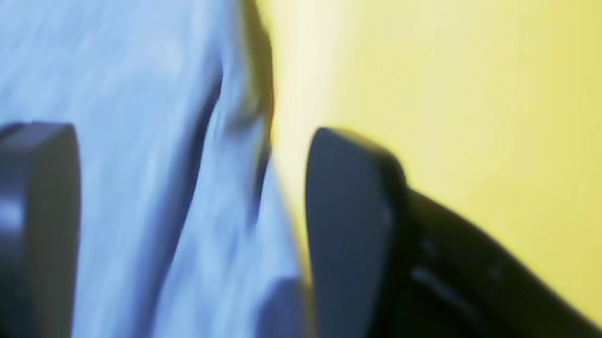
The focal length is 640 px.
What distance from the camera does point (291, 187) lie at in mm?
243

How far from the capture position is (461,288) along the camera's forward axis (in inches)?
3.04

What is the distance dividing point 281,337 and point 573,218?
10.6 cm

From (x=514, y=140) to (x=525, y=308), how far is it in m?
0.18

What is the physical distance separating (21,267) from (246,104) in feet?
0.57

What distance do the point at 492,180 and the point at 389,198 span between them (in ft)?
0.52

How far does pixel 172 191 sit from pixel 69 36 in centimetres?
8.5

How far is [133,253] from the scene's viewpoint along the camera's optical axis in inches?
9.22

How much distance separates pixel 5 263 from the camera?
0.08 metres

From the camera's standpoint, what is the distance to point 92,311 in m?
0.23

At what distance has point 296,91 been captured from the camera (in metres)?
0.25

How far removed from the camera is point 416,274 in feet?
0.28

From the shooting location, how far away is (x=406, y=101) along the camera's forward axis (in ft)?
0.81

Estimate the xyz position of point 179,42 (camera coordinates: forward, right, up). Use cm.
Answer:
(25.3, -4.9, 5.0)

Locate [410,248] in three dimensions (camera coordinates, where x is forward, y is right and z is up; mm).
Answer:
(86, 14, -10)

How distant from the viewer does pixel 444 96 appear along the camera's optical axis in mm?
248

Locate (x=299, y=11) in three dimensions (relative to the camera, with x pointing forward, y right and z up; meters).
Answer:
(0.259, -0.002, 0.062)
